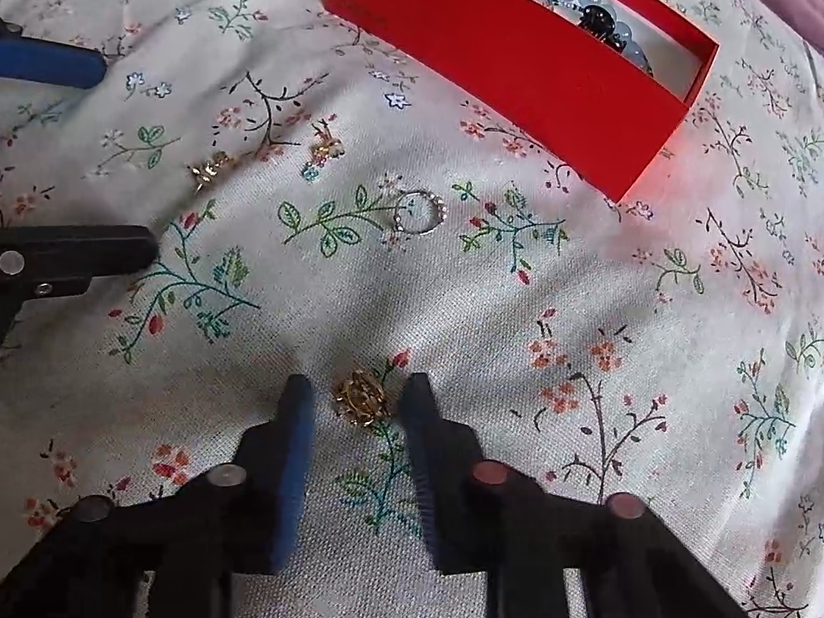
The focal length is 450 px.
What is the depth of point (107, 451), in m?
0.103
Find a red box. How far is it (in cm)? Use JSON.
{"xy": [475, 30], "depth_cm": 16.2}
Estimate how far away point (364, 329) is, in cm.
13.2
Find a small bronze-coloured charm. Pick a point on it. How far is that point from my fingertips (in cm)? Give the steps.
Where the fingertips would meet: pixel (365, 398), depth ≈ 12.9 cm
Small bronze-coloured charm: pixel (360, 399), depth ≈ 12.1 cm
Ahead = object depth − fingertip depth = 12.1 − 12.9 = -0.8 cm
Right of the fingertips ≈ -0.2 cm
Down from the fingertips ≈ -0.2 cm
Straight-line distance = √(ahead² + right² + down²) = √((-0.8)² + (-0.2)² + (-0.2)²) = 0.8 cm
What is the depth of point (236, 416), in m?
0.117
